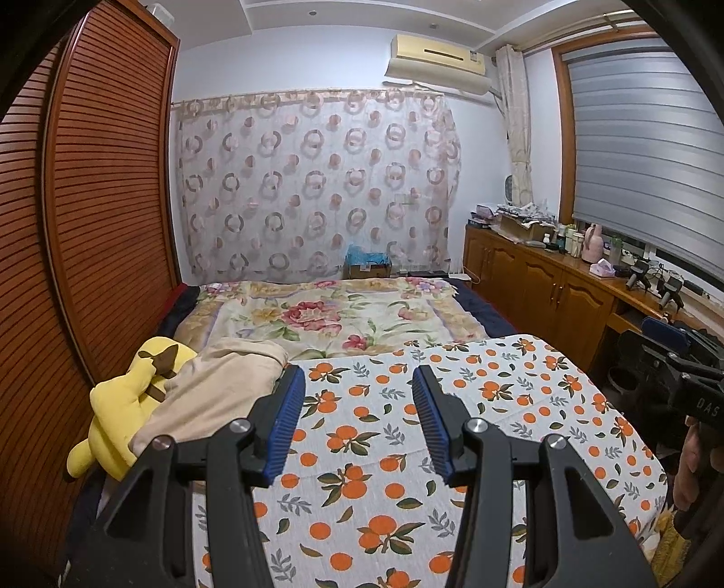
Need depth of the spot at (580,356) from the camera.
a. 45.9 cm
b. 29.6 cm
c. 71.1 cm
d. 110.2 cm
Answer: d.
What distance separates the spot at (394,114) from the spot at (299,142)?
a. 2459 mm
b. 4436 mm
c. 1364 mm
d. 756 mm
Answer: d.
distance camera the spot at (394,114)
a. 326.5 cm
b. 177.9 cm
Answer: b.
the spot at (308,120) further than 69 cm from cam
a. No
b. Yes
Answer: b.
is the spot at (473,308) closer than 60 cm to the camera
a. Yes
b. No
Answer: b.
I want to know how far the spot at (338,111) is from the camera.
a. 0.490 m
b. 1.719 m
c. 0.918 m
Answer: b.
